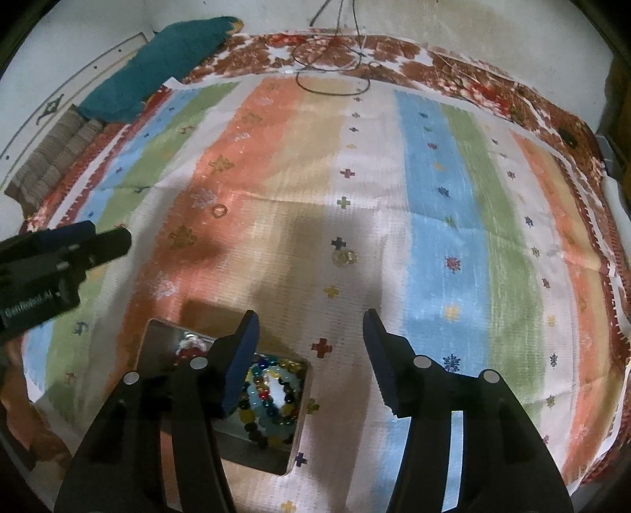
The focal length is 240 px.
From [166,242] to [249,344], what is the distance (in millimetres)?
241

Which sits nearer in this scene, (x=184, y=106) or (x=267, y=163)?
(x=267, y=163)

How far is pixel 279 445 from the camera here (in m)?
0.171

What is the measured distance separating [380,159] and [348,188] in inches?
3.29

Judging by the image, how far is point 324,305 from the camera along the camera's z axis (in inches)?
9.39

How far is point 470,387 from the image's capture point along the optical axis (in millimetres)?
62

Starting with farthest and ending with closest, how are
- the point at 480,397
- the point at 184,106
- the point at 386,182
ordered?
the point at 184,106 > the point at 386,182 > the point at 480,397

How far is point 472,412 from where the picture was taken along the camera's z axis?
2.07 inches

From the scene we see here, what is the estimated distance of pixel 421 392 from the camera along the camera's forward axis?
0.205 feet

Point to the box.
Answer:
[294, 453]

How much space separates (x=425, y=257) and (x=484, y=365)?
14.4 cm

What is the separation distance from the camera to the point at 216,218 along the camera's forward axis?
28.7 cm

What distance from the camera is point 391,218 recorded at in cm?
27.9

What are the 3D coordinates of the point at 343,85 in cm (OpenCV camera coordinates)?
(6.6, -39.3, 45.0)

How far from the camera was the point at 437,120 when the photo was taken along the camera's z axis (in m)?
0.400

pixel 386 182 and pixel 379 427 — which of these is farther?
pixel 386 182

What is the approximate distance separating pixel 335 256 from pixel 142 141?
1.645 ft

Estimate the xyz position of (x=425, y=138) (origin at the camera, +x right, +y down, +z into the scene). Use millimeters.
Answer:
(199, -215, 365)
